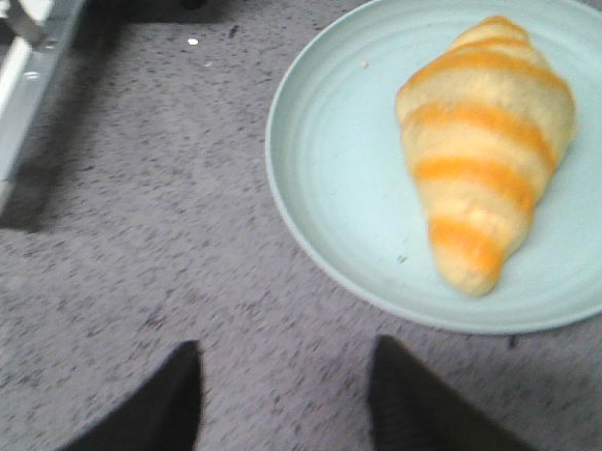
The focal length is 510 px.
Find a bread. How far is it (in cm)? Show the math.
Pixel: (487, 113)
Opposite edges: (412, 177), (574, 130)
Size in pixels = √((574 − 412)² + (177 − 130)²) = 169 px
Actual size ≈ 7.7 cm
Distance = focal length × actual size / size in pixels = 510 × 7.7 / 169 = 23.2 cm
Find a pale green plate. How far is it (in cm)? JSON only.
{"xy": [342, 186], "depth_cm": 26.9}
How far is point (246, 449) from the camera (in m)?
0.221
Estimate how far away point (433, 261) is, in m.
0.246
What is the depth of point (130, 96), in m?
0.316
